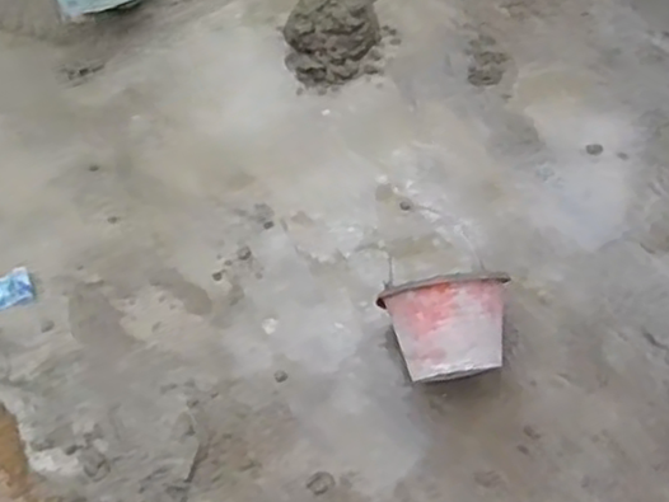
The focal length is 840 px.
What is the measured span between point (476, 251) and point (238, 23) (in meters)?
0.744

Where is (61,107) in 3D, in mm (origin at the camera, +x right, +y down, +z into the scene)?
(-556, -299, 1804)

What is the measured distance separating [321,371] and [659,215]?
704mm

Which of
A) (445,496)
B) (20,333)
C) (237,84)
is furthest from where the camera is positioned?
(237,84)

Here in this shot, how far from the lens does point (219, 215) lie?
1.670 m

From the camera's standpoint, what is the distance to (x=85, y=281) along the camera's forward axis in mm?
1630

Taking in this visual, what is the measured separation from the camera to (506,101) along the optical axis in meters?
1.701

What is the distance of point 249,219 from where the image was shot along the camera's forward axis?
65.19 inches

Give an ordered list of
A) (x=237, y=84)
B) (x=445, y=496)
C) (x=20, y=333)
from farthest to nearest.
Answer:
(x=237, y=84)
(x=20, y=333)
(x=445, y=496)

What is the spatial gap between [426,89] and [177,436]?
0.843 meters

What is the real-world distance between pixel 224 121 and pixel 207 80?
0.112 metres

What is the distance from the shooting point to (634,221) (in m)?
1.565

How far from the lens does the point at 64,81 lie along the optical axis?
1829 millimetres

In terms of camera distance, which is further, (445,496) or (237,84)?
(237,84)

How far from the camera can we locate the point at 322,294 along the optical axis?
156.4 centimetres

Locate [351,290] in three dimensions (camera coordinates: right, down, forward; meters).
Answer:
(0.035, 0.072, 1.554)

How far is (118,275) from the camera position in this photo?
5.345 feet

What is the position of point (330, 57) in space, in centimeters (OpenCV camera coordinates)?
(-0.6, -40.5, 175.8)

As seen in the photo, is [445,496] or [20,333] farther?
[20,333]

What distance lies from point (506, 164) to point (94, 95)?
87.0cm

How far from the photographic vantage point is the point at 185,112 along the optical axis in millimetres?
1780

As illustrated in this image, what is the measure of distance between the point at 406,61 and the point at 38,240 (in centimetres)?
81.4
